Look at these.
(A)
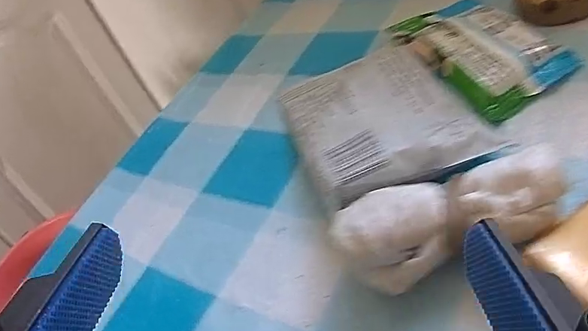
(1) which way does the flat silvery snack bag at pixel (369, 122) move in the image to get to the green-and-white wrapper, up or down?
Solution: Up.
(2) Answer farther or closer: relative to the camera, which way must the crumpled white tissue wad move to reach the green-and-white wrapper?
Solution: Farther.
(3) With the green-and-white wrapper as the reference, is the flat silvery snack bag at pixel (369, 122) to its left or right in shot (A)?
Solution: Left.
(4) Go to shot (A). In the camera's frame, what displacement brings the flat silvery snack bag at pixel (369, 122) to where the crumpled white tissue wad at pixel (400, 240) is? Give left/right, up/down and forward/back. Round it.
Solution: 0 centimeters to the right, 4 centimeters down, 8 centimeters back.
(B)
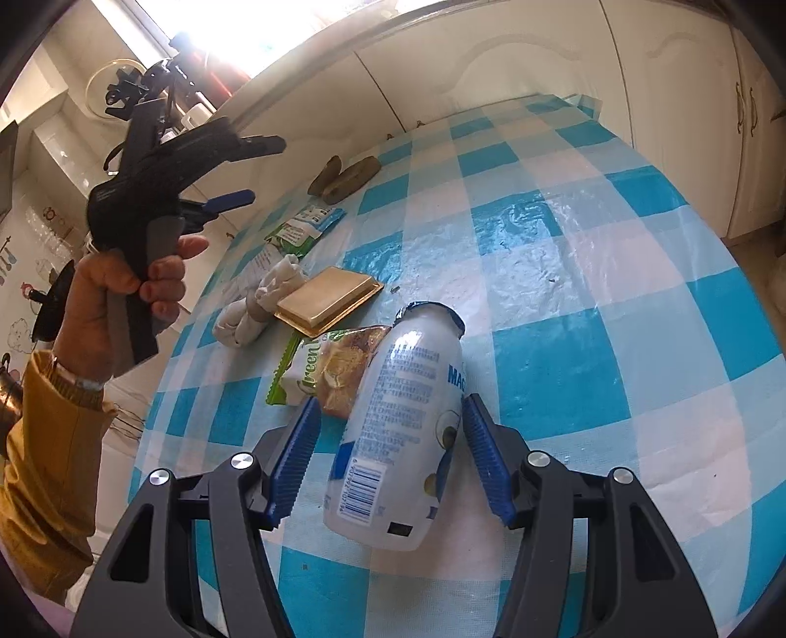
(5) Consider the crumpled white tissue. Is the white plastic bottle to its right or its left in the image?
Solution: Right.
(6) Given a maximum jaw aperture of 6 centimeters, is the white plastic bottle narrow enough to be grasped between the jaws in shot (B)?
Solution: Yes.
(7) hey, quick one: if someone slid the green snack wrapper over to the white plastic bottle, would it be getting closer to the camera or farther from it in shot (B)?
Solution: Closer.
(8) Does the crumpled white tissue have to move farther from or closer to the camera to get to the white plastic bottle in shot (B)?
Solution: Closer.
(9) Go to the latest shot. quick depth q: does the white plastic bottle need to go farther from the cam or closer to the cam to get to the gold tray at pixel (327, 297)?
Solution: Farther.
